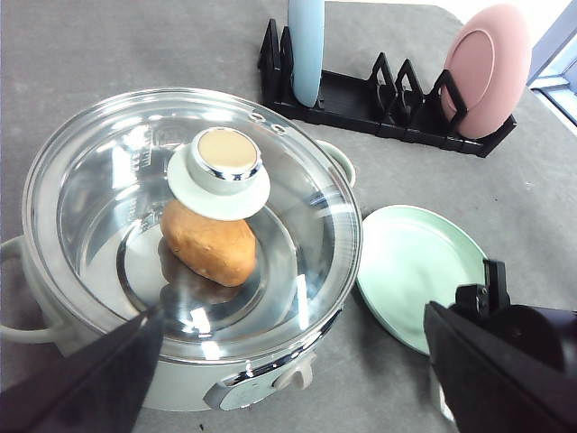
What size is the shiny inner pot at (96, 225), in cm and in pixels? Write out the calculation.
Actual size ≈ 23.7 cm
Edges: (30, 225), (359, 225)
Size in pixels = 359 − 30 = 329 px
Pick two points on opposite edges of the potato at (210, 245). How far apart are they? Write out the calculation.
Actual size ≈ 8.5 cm
Edges: (161, 231), (255, 259)
Size in pixels = √((255 − 161)² + (259 − 231)²) = 98 px
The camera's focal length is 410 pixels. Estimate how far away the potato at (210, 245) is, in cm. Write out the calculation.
Distance from the camera = focal length × actual size / size in pixels = 410 × 8.5 / 98 = 35.6 cm
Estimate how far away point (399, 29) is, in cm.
93.0
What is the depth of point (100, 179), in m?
0.34
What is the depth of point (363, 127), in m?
0.65
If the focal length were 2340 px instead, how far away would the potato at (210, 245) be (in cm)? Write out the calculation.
Distance from the camera = focal length × actual size / size in pixels = 2340 × 8.5 / 98 = 203.0 cm
